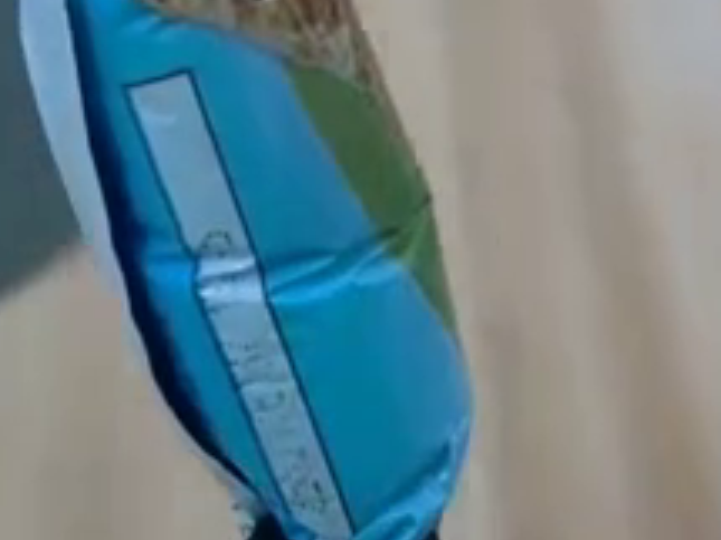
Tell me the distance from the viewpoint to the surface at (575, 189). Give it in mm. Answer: The z-distance from the camera to the surface at (575, 189) is 404 mm.
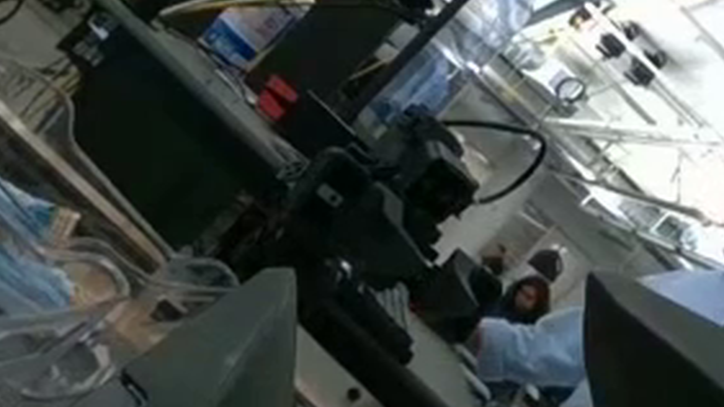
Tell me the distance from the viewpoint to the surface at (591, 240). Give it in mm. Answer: The z-distance from the camera to the surface at (591, 240) is 4289 mm.
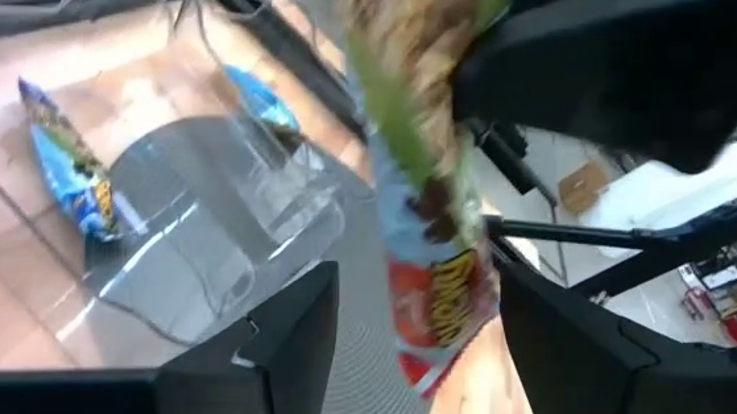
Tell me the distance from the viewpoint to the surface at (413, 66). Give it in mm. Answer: The z-distance from the camera to the surface at (413, 66) is 75 mm.
